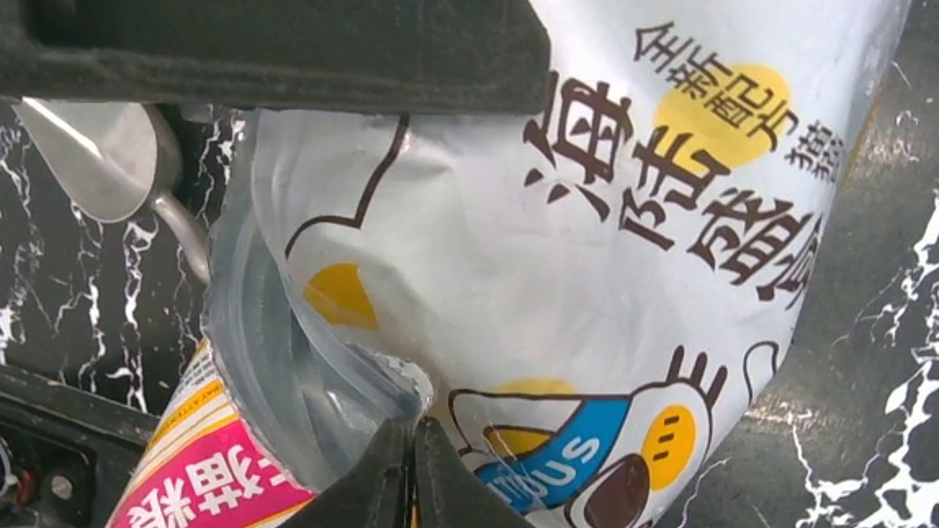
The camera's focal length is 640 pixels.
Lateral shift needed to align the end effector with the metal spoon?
left by 7.3 inches
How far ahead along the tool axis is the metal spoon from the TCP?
about 10.4 inches
